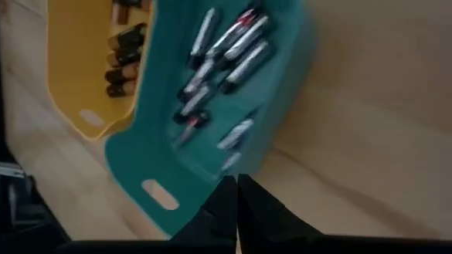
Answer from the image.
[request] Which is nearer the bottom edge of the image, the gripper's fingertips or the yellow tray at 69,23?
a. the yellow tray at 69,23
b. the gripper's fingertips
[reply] b. the gripper's fingertips
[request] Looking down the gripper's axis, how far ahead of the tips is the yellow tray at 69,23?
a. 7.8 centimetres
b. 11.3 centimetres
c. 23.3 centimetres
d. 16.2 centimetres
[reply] d. 16.2 centimetres
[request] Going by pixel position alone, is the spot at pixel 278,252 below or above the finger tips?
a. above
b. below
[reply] b. below
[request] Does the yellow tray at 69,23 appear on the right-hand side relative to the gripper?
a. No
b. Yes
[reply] a. No
